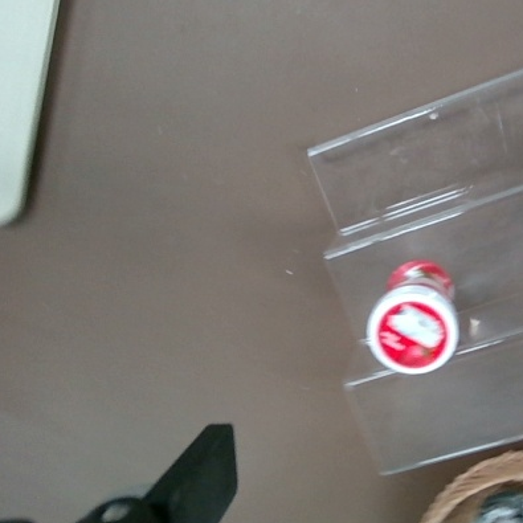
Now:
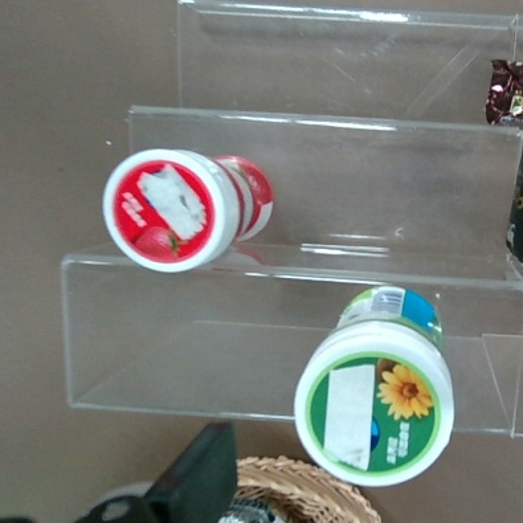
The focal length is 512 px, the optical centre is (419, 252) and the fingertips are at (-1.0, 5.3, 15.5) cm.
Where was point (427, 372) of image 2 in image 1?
out of view
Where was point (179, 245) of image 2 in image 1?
[430, 352]
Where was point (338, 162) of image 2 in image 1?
[486, 235]
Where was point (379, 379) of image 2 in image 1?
out of view
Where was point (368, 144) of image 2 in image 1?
[505, 214]
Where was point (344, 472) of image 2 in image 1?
out of view
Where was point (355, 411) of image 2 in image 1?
out of view
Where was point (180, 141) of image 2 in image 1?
[368, 265]
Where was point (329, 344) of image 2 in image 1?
out of view
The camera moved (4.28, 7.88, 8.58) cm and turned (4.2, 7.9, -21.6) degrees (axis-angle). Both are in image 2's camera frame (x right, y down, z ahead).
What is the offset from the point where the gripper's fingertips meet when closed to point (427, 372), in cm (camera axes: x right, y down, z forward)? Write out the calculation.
In image 1: out of view, so can't triangulate
Depth ≈ 16.8 cm
Right of the camera = (x − centre x) × depth / focal length = (427 − 419) × 16.8 / 512 = 0.3 cm
Down from the camera = (y − centre y) × depth / focal length = (372 − 252) × 16.8 / 512 = 3.9 cm
Offset = (right, down, depth) − fingertips = (0.3, 3.9, 16.8) − (-1.0, 5.3, 15.5) = (1.3, -1.4, 1.3) cm
Would the fingertips close on that exact spot? maybe
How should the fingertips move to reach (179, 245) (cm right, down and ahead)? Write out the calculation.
In image 1: (430, 352)
Lens distortion: small
Without the rotation = (430, 352) rotated by (-4.2, -7.9, 21.6) degrees = (314, 376)
Shift in x = 314 − 179 = 135 px
Pixels from centre = 314 − 419 = -105 px
Depth = (focal length × move right − pixels from centre × move ahead) / shift = (512 × 4.28 − (-105) × 8.58) / 135 = (2191.36 − (-900.9)) / 135 = 3092.26 / 135 = 22.9 cm
Right of the camera = (x − centre x) × depth / focal length = (179 − 419) × 22.9 / 512 = -10.7 cm
Down from the camera = (y − centre y) × depth / focal length = (245 − 252) × 22.9 / 512 = -0.3 cm
Offset = (right, down, depth) − fingertips = (-10.7, -0.3, 22.9) − (-1.0, 5.3, 15.5) = (-9.7, -5.6, 7.4) cm
Would the fingertips close on that exact spot? no
